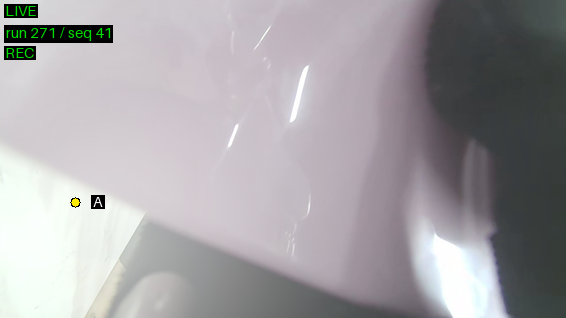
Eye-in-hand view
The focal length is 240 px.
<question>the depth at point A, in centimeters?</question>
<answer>25.2 cm</answer>
